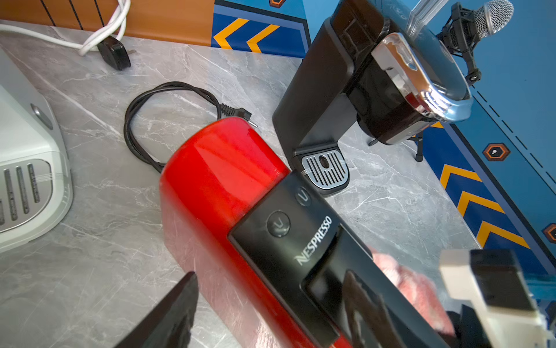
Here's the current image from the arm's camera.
(1) Gripper needs to go left or right to reach the red coffee machine at pixel 294,286?
Solution: Right.
